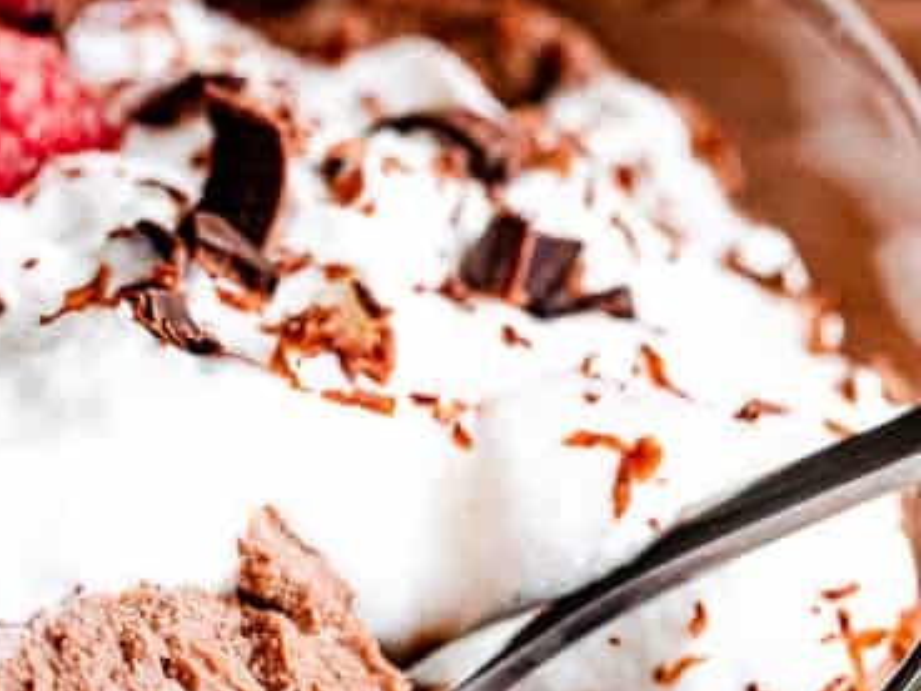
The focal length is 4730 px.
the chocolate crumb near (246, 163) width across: 0.5cm
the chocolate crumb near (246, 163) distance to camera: 31.7cm
